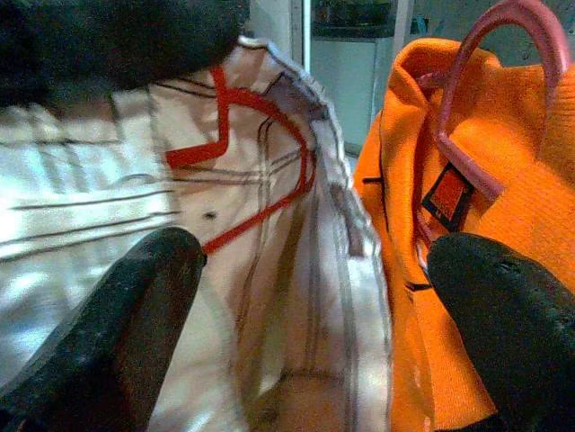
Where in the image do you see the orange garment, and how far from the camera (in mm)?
[466, 208], 170 mm
